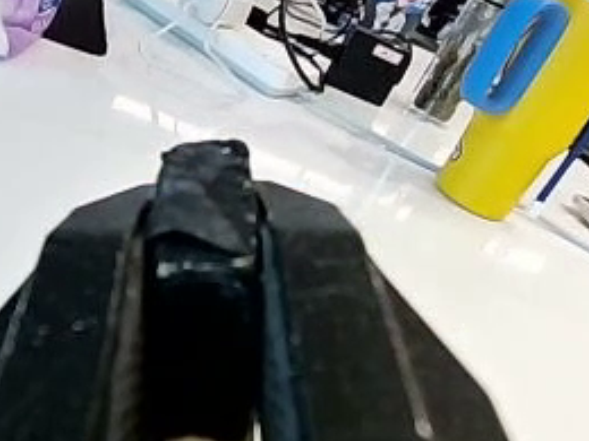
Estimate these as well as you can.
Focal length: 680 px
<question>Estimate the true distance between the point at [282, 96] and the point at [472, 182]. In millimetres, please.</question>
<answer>My estimate is 189 mm.</answer>
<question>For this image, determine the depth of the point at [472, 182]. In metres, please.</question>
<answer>About 0.617 m.</answer>
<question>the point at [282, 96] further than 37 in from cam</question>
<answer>no</answer>
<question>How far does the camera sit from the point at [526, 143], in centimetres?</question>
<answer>About 59.5 cm from the camera.</answer>
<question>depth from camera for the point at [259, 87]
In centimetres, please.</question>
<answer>Approximately 64.3 cm.</answer>
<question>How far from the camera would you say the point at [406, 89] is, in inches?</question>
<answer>Estimated at 37.2 in.</answer>
